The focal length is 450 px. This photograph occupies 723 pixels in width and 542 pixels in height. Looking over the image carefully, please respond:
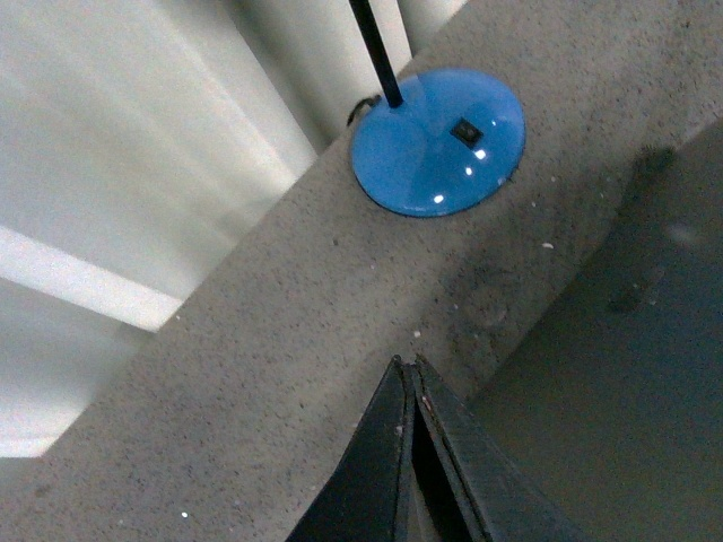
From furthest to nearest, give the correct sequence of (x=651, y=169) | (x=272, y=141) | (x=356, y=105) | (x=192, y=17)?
1. (x=356, y=105)
2. (x=272, y=141)
3. (x=651, y=169)
4. (x=192, y=17)

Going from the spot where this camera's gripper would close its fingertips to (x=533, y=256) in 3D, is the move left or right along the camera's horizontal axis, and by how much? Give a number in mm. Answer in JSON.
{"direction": "right", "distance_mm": 108}

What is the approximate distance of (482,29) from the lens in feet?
1.319

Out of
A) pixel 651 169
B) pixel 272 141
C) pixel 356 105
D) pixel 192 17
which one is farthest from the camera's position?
pixel 356 105

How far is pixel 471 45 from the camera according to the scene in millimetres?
399

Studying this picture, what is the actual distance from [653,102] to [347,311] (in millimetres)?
267

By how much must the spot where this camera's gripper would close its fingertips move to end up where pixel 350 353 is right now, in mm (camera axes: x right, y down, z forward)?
(-16, 33, 217)

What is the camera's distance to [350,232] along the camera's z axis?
36.2 centimetres

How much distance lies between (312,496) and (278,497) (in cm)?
2.4

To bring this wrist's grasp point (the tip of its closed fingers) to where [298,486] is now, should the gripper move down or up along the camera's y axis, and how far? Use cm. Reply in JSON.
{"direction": "down", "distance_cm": 11.4}

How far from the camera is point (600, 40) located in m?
0.357

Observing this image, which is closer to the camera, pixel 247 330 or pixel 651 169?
pixel 651 169

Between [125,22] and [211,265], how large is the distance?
0.205 m

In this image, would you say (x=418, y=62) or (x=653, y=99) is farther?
(x=418, y=62)

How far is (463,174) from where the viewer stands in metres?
0.330

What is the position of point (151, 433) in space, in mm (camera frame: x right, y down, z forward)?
(-160, 119, 342)

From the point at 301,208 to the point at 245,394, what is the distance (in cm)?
16.0

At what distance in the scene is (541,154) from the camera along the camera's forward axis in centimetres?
33.3

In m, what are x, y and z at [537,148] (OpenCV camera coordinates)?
(0.132, -0.097, 0.337)

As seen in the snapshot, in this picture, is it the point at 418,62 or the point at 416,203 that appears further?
the point at 418,62

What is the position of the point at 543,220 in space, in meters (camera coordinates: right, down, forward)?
(0.127, -0.040, 0.313)

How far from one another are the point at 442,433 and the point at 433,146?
0.976 feet

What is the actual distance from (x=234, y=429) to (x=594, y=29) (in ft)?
1.381

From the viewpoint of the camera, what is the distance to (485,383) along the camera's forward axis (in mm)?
281

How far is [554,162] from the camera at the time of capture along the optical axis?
1.074 ft

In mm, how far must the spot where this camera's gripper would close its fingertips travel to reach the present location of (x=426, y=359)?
206

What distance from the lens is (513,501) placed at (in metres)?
0.062
